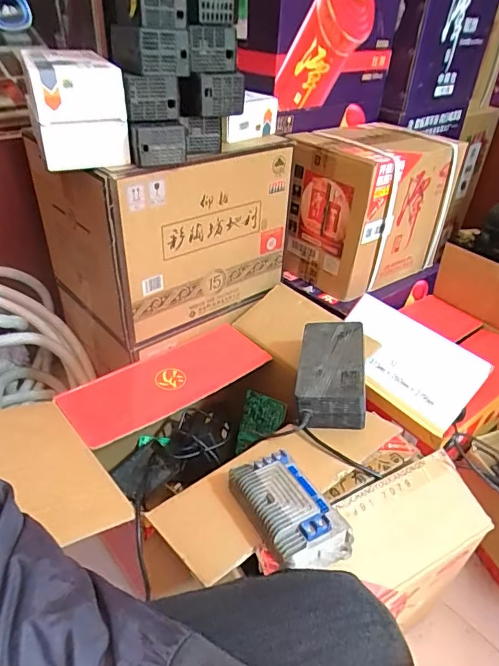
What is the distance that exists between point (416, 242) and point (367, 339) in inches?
11.63

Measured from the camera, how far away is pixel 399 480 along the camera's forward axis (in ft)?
2.03

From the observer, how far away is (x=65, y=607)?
0.26m

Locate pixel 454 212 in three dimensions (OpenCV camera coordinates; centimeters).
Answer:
(69.9, -41.0, 158.9)

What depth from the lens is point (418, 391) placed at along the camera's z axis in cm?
78.3

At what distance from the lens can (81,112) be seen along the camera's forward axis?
2.028 ft

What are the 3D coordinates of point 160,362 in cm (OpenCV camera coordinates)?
(-17.0, 5.5, 88.6)

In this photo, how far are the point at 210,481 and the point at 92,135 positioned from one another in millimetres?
504

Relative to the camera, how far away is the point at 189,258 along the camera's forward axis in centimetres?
83.1

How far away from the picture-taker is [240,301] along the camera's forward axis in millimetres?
967

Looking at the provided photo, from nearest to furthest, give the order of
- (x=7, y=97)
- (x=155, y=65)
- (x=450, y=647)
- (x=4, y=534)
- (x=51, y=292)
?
1. (x=4, y=534)
2. (x=155, y=65)
3. (x=450, y=647)
4. (x=7, y=97)
5. (x=51, y=292)

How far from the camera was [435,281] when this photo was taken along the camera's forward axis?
105.0cm

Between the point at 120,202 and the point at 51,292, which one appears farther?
the point at 51,292

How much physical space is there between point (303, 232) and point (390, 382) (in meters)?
0.36

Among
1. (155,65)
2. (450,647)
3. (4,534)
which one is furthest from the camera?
(450,647)

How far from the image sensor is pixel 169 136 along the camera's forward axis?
660mm

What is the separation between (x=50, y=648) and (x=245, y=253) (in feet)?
2.44

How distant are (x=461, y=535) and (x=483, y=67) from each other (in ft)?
4.92

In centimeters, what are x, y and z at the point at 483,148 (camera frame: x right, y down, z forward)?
(72.0, -56.7, 143.2)

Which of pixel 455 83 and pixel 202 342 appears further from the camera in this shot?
pixel 455 83

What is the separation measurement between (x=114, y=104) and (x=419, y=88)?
73.0 centimetres

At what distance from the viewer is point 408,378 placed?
0.81m
